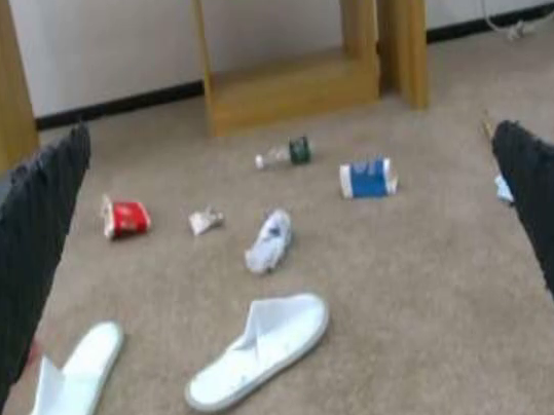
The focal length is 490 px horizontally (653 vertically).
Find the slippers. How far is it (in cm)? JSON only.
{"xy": [259, 348], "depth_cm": 76.5}
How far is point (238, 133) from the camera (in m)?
1.642
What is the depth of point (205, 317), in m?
0.893
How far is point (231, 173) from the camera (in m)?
1.379
